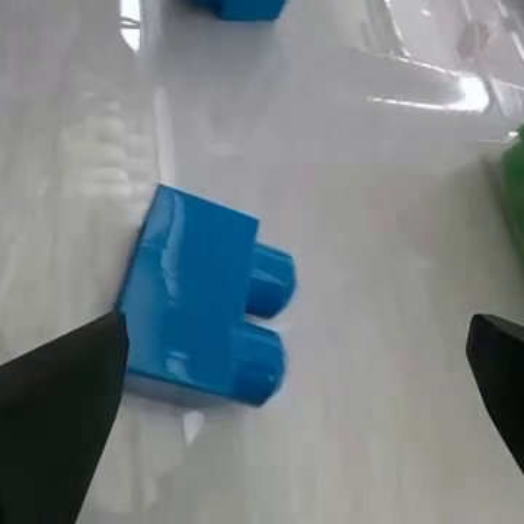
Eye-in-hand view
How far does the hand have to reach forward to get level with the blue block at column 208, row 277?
~4.5 centimetres.
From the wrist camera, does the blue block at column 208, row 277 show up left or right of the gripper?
Left.
